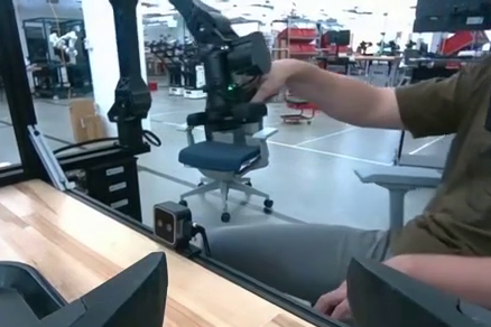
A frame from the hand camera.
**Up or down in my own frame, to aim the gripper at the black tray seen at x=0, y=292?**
down

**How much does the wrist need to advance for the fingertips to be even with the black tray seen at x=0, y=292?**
around 23.0 cm

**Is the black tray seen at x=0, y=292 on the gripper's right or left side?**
left

